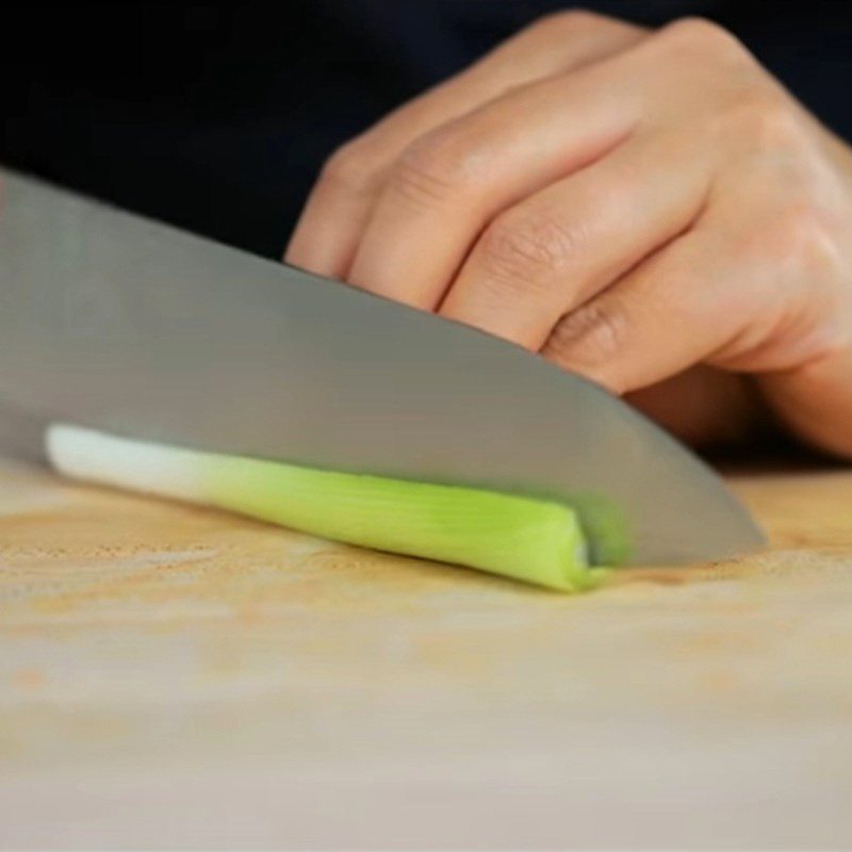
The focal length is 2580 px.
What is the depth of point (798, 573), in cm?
39.6
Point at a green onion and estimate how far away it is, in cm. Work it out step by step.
Location: (349, 506)
Edges: (47, 446), (601, 570)
Span in the image = √((601 − 47)² + (570 − 446)²) = 568 px
Physical span ≈ 9.0 cm
Distance from the camera = focal length × physical span / span in the image = 2580 × 9.0 / 568 = 40.9 cm
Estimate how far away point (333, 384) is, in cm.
41.8
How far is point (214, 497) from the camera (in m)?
0.434
